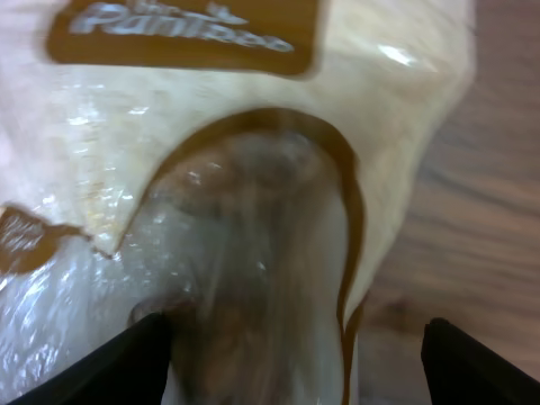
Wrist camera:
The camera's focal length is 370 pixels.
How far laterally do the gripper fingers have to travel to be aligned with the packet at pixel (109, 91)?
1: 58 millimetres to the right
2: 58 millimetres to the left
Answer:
2
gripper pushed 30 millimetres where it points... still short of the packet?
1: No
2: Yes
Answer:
2
